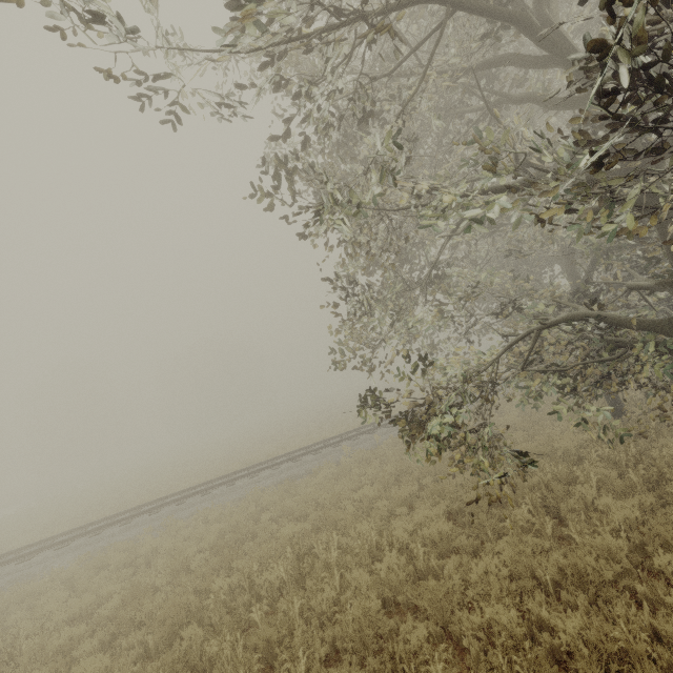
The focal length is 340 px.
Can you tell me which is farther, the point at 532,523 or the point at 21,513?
the point at 21,513

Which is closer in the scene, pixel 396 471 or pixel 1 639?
pixel 1 639

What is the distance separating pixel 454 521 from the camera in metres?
8.31

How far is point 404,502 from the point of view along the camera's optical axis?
30.8 ft

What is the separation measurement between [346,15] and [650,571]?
918cm

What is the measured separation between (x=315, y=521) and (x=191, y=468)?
2097cm

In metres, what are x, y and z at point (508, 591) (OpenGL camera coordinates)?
(2.53, -3.75, -4.95)

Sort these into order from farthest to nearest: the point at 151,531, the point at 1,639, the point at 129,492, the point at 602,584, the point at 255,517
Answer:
the point at 129,492, the point at 151,531, the point at 255,517, the point at 1,639, the point at 602,584

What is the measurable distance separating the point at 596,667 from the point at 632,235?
4957 millimetres

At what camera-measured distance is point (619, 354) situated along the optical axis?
6.38 meters

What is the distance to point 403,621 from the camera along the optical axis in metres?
5.59

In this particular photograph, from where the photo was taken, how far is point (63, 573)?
11.2 meters

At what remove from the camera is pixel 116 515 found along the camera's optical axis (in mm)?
15617

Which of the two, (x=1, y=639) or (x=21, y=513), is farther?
(x=21, y=513)

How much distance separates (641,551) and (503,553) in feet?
7.04

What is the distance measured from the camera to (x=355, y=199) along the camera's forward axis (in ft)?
15.9

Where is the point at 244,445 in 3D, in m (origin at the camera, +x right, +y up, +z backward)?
(-8.61, -10.19, -31.50)

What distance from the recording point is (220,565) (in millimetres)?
8633

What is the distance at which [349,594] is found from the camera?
241 inches

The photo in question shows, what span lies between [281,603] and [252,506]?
7526mm

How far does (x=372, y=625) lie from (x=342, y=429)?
19964 millimetres

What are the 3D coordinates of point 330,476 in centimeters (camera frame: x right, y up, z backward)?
(-24, -577, -1382)

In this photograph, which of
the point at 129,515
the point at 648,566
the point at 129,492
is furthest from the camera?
the point at 129,492
